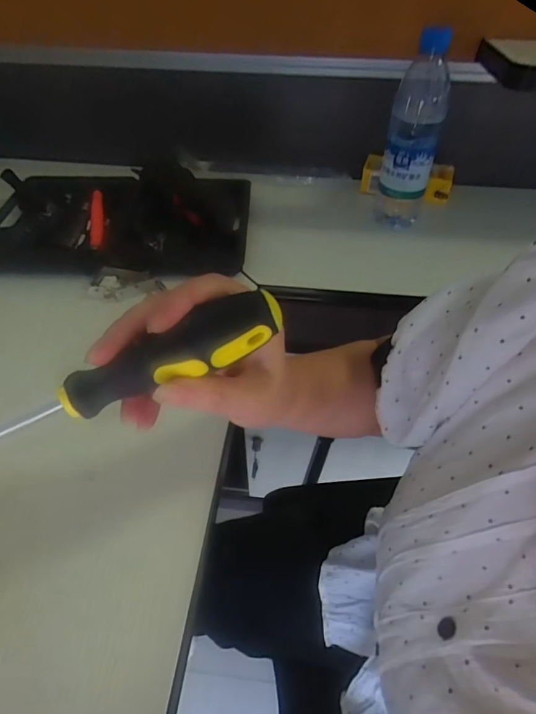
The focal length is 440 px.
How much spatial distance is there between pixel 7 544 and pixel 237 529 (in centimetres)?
33.3

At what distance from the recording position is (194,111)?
63.1 centimetres

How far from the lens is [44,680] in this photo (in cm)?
27.0

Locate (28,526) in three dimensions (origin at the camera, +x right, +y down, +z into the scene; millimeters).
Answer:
(-177, 126, 322)

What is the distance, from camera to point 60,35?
623mm

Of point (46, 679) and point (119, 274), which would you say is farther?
point (119, 274)

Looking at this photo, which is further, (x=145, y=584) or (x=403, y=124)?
(x=403, y=124)

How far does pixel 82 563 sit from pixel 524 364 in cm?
32.3

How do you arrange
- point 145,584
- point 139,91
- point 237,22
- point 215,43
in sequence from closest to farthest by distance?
point 145,584, point 237,22, point 215,43, point 139,91

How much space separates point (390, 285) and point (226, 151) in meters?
0.35

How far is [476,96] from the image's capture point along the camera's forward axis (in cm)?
59.9

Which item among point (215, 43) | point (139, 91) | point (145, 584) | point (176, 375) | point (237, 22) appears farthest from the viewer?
point (139, 91)

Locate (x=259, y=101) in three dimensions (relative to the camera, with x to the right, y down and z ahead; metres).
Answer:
(-0.013, -0.363, 0.618)

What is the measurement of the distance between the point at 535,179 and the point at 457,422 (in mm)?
563

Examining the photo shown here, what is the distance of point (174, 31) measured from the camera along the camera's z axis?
0.53 m

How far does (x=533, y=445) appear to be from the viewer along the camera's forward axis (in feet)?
0.76

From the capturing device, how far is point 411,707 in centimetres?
24.0

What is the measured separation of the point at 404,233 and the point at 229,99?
0.31 metres

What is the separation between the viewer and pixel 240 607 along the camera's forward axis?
0.55 metres

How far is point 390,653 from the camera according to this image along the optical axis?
0.27 metres

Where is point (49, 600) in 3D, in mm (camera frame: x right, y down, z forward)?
(-151, 168, 300)

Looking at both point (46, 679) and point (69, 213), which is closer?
point (46, 679)

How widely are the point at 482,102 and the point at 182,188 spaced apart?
432mm
